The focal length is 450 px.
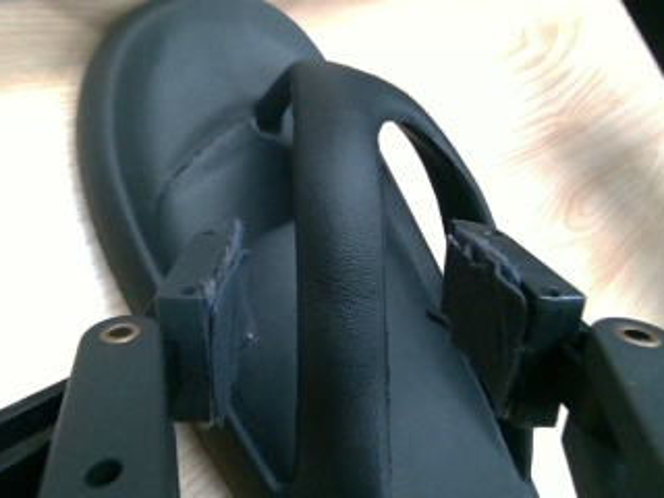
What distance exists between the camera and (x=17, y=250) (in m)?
0.128

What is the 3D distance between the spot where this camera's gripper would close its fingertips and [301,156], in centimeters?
3.3

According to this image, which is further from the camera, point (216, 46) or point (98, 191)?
point (216, 46)

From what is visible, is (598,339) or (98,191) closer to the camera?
(598,339)

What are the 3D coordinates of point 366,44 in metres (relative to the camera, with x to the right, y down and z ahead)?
(0.017, -0.107, 0.237)

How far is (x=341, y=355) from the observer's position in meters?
0.116

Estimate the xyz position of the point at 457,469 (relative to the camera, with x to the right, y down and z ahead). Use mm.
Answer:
(43, 77, 160)

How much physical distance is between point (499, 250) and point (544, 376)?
2.5 cm

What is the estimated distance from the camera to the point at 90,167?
5.21 inches

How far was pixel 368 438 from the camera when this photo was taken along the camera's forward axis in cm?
11.7

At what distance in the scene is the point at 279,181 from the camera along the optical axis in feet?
0.546

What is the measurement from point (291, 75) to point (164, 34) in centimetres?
5.0

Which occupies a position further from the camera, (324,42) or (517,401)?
(324,42)

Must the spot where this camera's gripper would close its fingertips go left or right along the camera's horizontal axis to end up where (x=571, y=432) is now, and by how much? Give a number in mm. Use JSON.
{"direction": "right", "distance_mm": 37}

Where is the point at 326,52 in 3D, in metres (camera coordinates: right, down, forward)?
(-0.003, -0.096, 0.220)

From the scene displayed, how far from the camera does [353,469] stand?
0.117m

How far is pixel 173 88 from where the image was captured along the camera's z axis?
0.494 feet

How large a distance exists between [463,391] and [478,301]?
0.090 meters

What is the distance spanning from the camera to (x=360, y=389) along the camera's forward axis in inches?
4.58

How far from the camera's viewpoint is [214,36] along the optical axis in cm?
16.5

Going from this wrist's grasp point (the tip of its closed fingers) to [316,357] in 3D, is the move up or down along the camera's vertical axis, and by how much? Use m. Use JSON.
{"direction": "down", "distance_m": 0.026}

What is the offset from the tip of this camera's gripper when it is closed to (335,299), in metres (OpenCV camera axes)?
(-0.001, 0.011, 0.005)

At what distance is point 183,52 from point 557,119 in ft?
0.872

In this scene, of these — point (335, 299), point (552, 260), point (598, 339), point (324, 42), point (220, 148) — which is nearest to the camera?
point (598, 339)

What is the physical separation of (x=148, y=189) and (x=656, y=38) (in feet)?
1.692

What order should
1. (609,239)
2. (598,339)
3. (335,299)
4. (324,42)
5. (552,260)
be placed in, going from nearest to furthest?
(598,339) < (335,299) < (324,42) < (552,260) < (609,239)

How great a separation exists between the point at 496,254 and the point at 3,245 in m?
0.134
